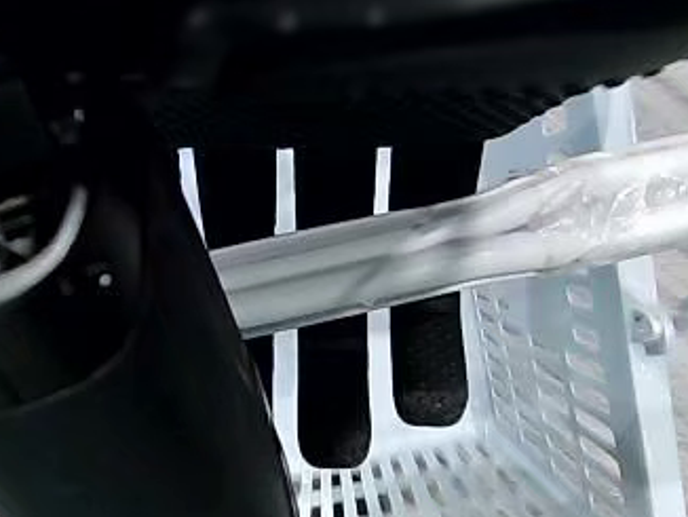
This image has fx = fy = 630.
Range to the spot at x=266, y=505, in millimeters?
It's 73 mm away.
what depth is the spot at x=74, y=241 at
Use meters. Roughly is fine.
It's roughly 0.05 m from the lens.
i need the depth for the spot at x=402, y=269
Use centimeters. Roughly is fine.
Depth: 11 cm.
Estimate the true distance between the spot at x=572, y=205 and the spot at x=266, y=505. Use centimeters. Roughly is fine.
Straight line: 7 cm.
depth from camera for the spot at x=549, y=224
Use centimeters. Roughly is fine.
That's 11 cm.
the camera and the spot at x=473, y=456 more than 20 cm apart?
yes
